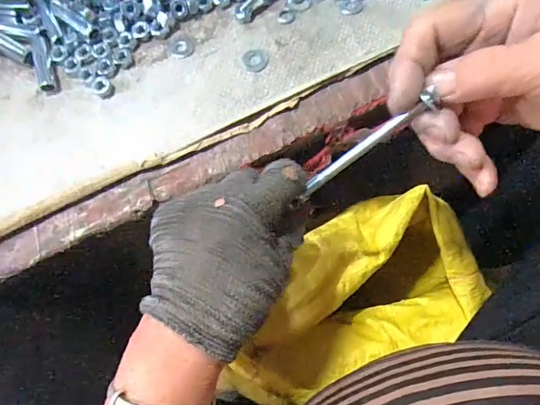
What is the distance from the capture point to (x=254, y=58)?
1.054ft

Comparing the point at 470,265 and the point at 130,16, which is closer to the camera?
the point at 130,16

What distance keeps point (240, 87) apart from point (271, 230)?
131mm

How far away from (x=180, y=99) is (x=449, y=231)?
0.887 feet

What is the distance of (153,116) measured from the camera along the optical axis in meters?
0.31

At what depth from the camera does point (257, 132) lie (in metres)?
0.31

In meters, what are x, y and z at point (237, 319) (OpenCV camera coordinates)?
(-0.018, 0.064, 0.231)

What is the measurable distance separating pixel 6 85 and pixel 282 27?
217 mm

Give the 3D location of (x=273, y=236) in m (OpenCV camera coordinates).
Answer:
(0.002, 0.020, 0.241)

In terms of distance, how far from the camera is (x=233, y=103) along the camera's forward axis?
31.4cm

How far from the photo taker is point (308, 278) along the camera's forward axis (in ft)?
1.21

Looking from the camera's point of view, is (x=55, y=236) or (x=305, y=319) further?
(x=305, y=319)

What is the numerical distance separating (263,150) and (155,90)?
0.313 ft

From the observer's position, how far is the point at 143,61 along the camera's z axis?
327 mm

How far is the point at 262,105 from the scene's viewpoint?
31.4cm

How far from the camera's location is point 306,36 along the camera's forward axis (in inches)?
12.78

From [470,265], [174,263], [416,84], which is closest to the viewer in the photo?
[416,84]

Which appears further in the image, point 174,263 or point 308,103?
point 308,103

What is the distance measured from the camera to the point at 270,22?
330 mm

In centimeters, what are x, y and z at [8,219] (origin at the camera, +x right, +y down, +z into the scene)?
(-18.2, 1.2, 29.7)

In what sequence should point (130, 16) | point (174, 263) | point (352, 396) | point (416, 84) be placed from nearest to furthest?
point (416, 84) < point (174, 263) < point (352, 396) < point (130, 16)

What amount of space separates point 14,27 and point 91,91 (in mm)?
78
